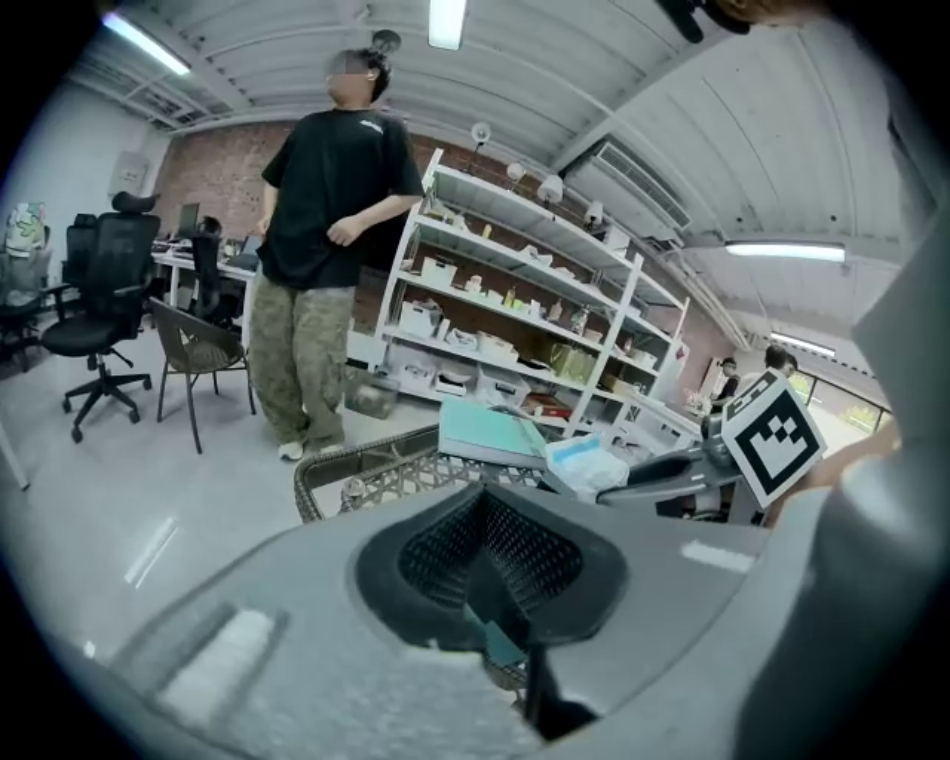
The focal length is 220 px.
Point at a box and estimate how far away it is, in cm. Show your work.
Location: (499, 386)
Endpoints: (477, 383), (527, 394)
Span in pixels = √((527 - 477)² + (394 - 383)²) = 51 px
Actual span ≈ 41.3 cm
Distance from the camera = focal length × actual span / span in pixels = 220 × 41.3 / 51 = 178.2 cm
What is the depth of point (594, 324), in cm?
256.0
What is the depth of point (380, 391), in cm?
155.8
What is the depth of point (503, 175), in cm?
188.3
